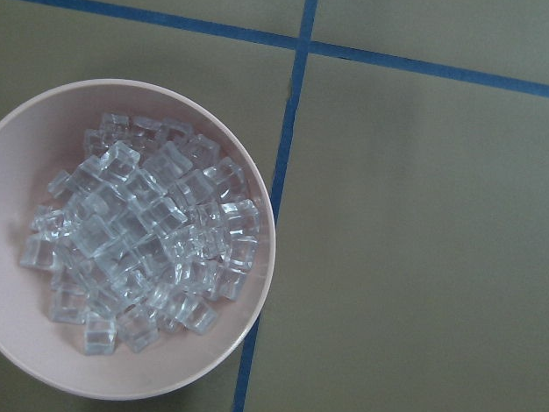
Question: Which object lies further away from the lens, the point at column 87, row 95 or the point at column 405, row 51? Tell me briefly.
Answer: Farther: the point at column 405, row 51

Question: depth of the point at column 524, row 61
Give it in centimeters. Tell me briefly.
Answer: 34.2 centimetres or so.

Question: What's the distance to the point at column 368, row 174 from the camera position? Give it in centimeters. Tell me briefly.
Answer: Approximately 34.6 centimetres.

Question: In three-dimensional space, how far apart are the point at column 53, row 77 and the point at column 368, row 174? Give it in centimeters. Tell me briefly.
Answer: 27.7 centimetres

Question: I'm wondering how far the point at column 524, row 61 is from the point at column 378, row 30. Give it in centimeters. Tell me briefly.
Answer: approx 12.7 centimetres

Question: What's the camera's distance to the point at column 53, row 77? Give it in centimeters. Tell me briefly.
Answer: About 33.7 centimetres.

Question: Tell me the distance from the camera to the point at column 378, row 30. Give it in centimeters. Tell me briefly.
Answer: That's 33.9 centimetres.

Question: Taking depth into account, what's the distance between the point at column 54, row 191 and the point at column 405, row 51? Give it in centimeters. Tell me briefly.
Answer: approx 30.3 centimetres

